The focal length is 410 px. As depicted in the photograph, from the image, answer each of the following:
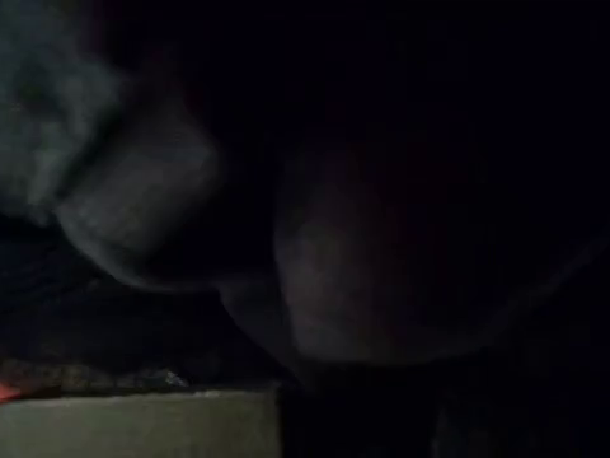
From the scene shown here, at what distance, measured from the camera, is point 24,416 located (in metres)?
0.036

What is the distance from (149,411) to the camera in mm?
35

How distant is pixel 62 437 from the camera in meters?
0.037

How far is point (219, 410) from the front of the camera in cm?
3.5

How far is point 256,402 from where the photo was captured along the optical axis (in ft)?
0.115

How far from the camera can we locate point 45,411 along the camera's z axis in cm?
3.6

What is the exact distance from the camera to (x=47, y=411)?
36mm
